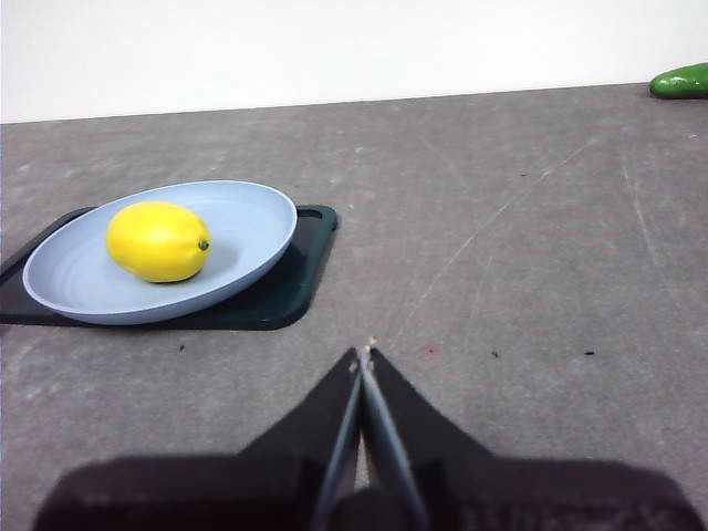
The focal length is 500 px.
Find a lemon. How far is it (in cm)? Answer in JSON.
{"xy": [158, 240], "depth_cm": 33.8}
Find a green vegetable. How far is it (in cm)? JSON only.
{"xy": [687, 82], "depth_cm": 60.7}
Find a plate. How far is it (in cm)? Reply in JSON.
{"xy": [72, 277], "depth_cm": 38.1}
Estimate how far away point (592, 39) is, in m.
0.674
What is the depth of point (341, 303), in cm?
34.8
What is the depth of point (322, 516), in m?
0.075
